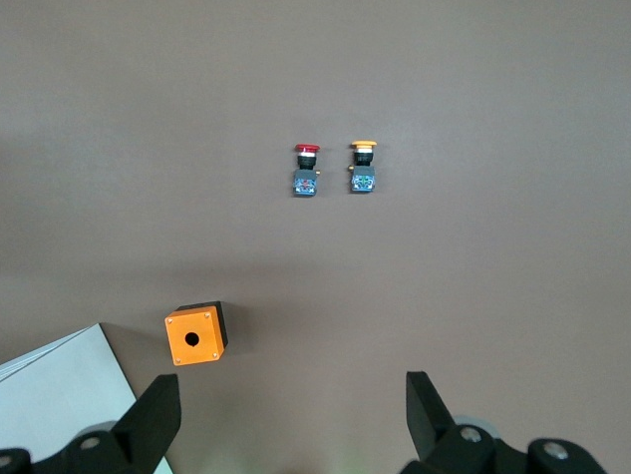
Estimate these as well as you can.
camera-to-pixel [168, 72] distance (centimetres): 60.3
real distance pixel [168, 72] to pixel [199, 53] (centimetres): 5.7
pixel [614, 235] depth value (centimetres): 62.5
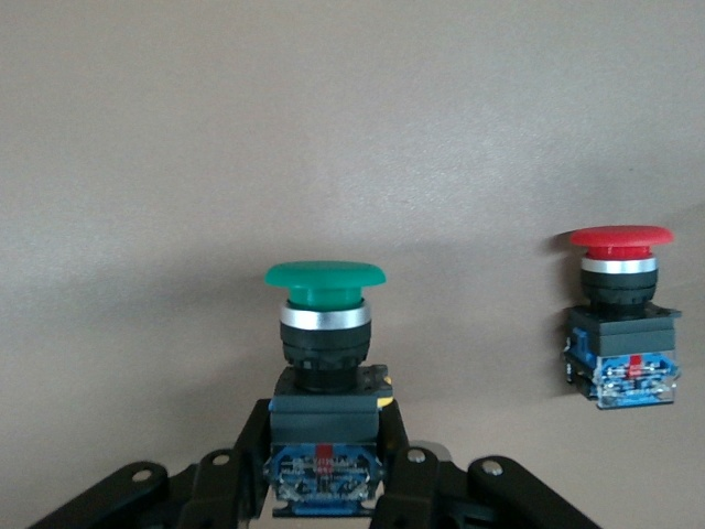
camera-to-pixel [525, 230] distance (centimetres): 20.1
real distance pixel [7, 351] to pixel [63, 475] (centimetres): 6.8
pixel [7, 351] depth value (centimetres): 20.5
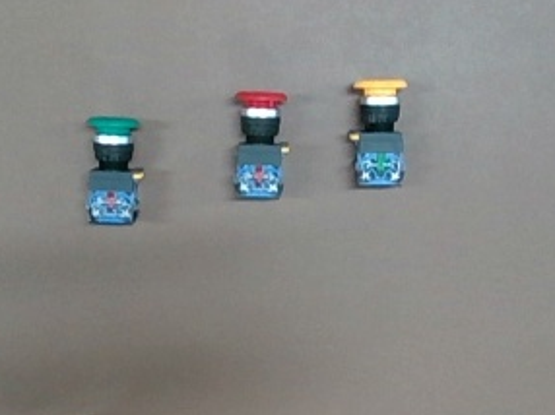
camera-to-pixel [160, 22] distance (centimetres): 57.1
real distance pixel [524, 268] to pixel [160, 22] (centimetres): 33.8
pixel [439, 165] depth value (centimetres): 58.1
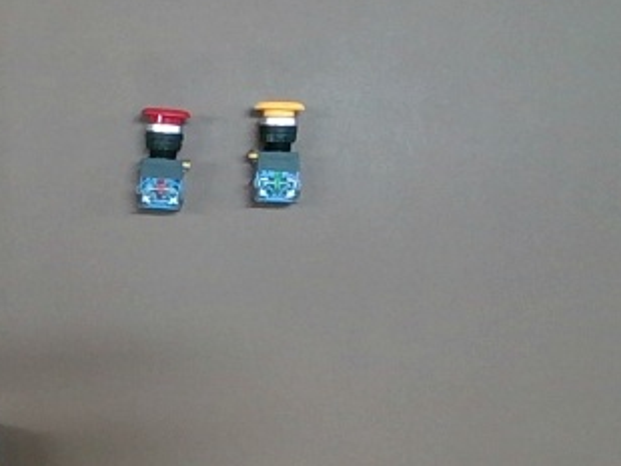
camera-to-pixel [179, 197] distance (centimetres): 59.1
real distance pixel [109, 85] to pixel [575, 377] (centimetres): 45.1
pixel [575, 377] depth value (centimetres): 67.7
